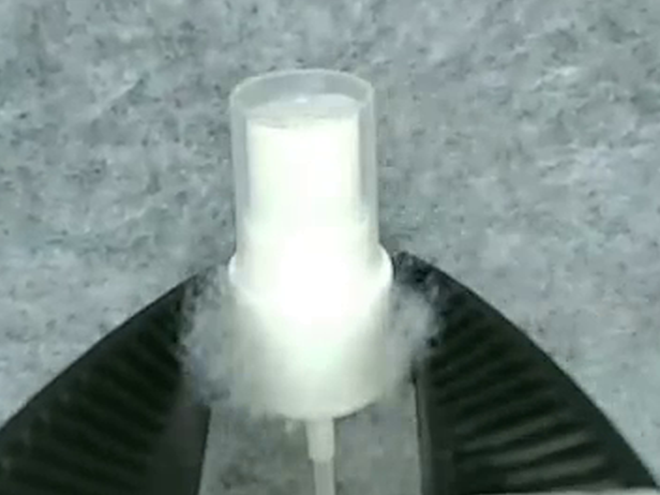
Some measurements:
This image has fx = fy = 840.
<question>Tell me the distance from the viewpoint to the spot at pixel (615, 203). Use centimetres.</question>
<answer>About 12.0 centimetres.</answer>
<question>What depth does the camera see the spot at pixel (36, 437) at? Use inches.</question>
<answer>3.7 inches, roughly.</answer>
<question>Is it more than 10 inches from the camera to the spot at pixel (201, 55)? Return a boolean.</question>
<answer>false</answer>
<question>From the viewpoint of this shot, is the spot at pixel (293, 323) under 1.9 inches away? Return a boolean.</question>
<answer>false</answer>
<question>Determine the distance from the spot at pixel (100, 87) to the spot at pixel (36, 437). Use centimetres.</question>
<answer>roughly 4.5 centimetres</answer>
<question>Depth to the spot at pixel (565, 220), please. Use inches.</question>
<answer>Approximately 4.8 inches.</answer>
